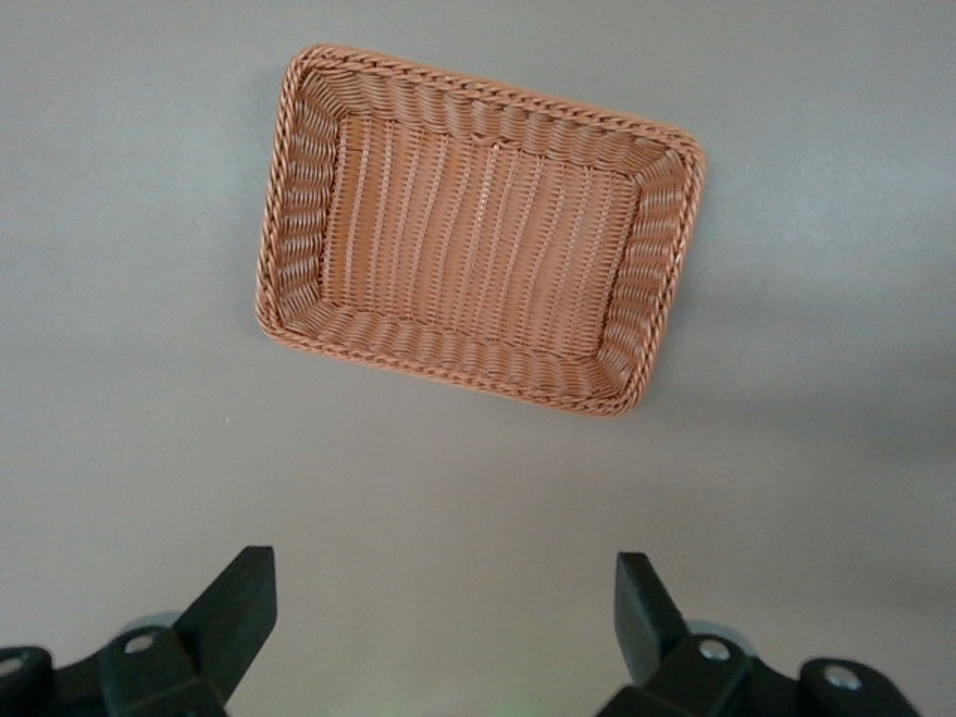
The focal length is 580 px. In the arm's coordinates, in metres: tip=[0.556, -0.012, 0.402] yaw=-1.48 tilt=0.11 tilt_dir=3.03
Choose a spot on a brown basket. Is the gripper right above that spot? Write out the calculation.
Brown basket: at (483, 235)
Going straight down, the gripper lands at: (481, 351)
Offset right in the image ≈ 0.004 m
Offset up in the image ≈ 0.106 m
Image right, in the arm's axes = (cos(yaw), sin(yaw)) = (cos(-1.48), sin(-1.48)) = (0.091, -0.996)
Image up, in the arm's axes = (-sin(yaw), cos(yaw)) = (0.996, 0.091)
Move = offset right * image right + offset up * image up = 0.004 * (0.091, -0.996) + 0.106 * (0.996, 0.091) = (0.106, 0.006) m
Target = tip + move = (0.556, -0.012) + (0.106, 0.006) = (0.662, -0.006) m
Length of the move = sqrt(0.106^2 + 0.006^2) = 0.106 m
Lined up (within 0.02 m)? 0.106 >= 0.02, so no
